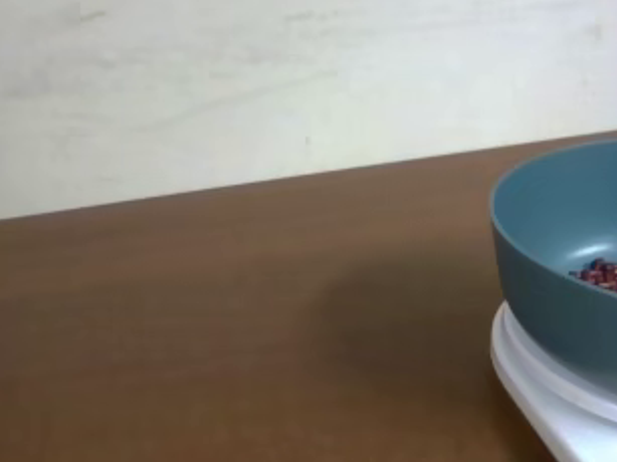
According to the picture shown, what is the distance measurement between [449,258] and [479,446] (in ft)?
0.60

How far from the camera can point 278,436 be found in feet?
1.09

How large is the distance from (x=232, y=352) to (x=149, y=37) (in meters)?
0.30

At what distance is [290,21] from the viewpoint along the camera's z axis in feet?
1.88

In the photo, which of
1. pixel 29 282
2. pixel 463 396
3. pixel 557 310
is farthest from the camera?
pixel 29 282

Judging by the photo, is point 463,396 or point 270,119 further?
point 270,119

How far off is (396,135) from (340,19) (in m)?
0.12

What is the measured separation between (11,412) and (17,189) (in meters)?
0.29

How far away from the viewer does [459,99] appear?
0.64 m

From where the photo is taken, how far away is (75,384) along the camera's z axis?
0.37 meters

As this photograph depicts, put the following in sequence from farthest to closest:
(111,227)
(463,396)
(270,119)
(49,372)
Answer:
(270,119) → (111,227) → (49,372) → (463,396)

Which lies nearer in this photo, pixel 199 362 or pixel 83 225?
pixel 199 362

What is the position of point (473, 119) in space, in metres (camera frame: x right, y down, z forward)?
(0.151, -0.104, 0.651)

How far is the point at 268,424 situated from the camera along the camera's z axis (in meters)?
0.34

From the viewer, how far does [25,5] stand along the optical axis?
52.0 cm

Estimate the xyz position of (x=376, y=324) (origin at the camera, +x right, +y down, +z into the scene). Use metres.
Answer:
(0.041, 0.059, 0.417)

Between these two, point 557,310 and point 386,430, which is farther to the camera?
point 386,430

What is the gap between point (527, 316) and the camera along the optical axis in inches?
11.98

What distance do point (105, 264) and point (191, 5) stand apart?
229 mm

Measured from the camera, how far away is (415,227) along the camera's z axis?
1.745ft

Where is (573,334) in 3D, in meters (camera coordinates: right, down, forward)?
(0.107, 0.043, 0.282)

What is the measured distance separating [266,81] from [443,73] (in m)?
0.16

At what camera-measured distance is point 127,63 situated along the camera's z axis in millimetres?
559
